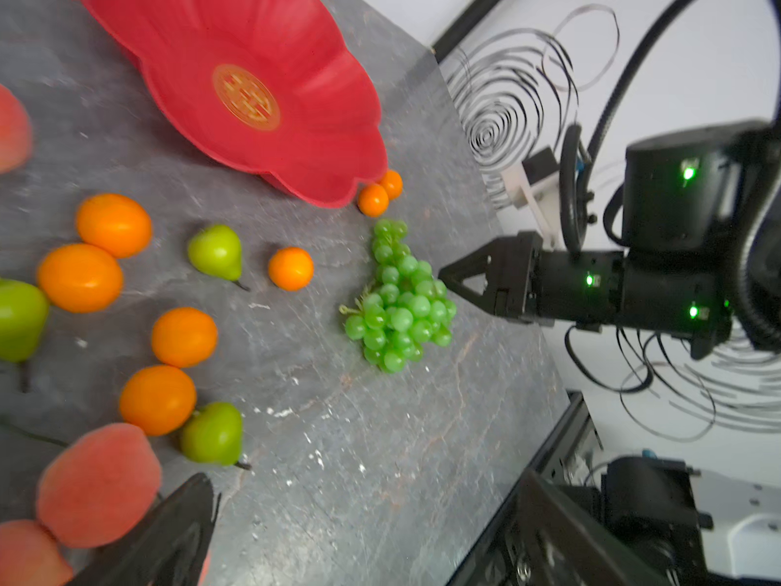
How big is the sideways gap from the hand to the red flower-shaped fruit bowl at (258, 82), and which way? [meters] Left 0.100 meters.
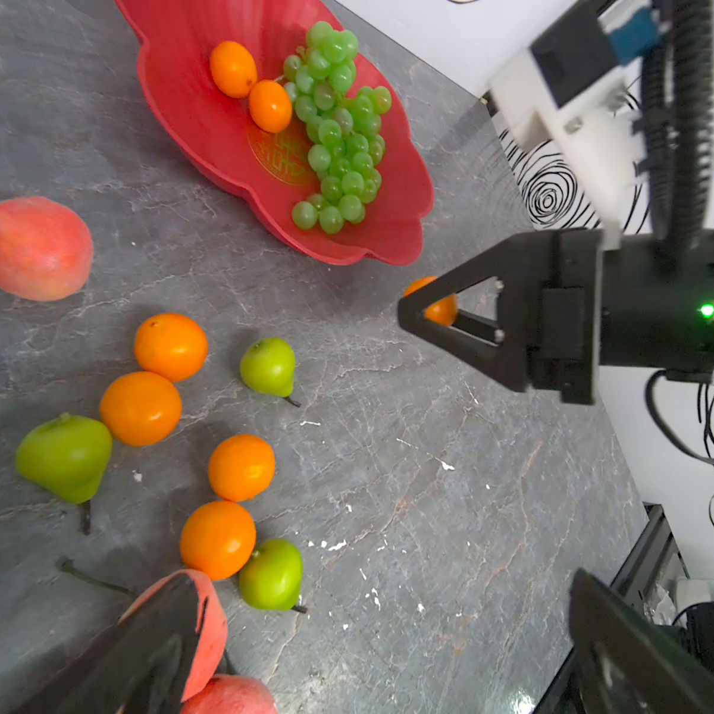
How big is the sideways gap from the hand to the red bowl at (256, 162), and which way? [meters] Left 0.095 meters.
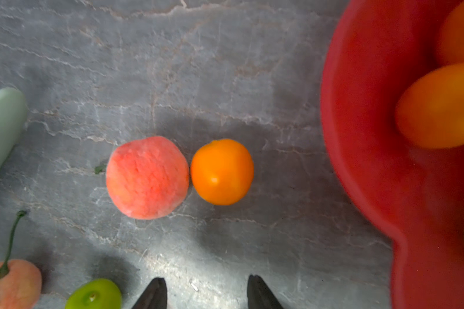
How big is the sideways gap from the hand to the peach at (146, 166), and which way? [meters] Left 0.025 meters.
